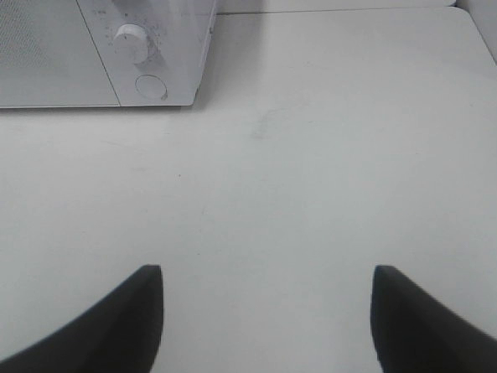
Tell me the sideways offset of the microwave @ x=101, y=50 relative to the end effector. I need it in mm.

For the microwave @ x=101, y=50: 175 mm left.

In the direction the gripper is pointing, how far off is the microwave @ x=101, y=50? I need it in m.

Roughly 0.389 m.

